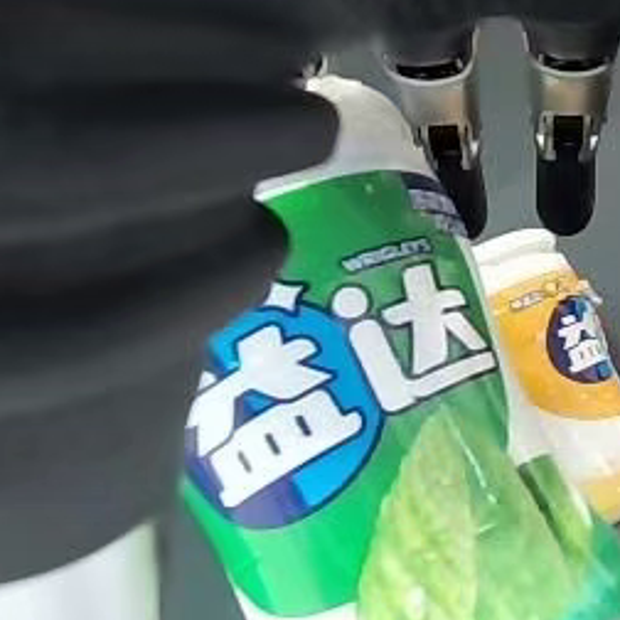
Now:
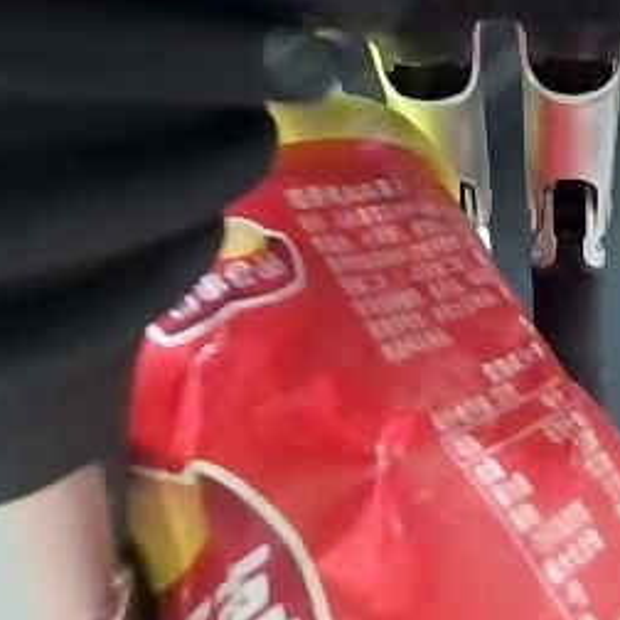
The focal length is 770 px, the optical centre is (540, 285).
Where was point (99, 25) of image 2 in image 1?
on the gripper
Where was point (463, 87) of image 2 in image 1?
on the gripper
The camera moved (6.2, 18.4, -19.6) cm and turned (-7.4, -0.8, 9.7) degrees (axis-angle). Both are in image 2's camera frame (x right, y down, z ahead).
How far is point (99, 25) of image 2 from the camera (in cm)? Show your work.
Match in image 1: it moves with the camera, so can't triangulate
Depth ≈ 4.5 cm
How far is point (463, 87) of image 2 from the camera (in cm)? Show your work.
Match in image 1: it moves with the camera, so can't triangulate
Depth ≈ 14.1 cm
